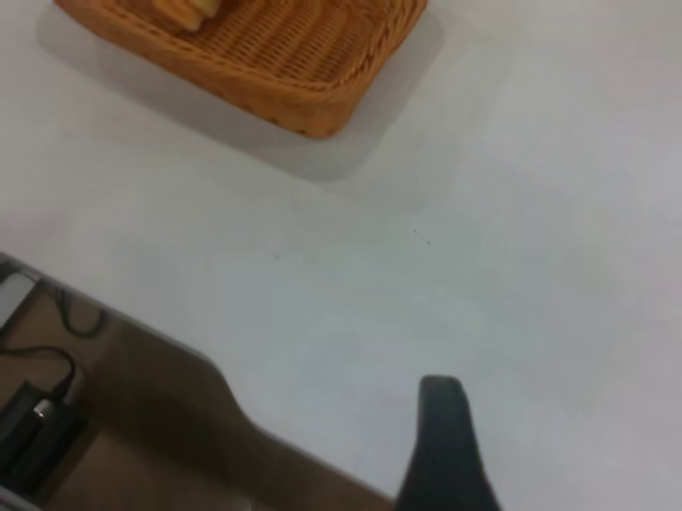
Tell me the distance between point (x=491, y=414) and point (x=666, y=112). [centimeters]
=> 30.0 centimeters
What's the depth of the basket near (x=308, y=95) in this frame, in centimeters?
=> 40.5 centimeters
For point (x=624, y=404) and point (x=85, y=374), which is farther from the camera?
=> point (x=85, y=374)
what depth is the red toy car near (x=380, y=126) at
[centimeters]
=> I can't spot any red toy car.
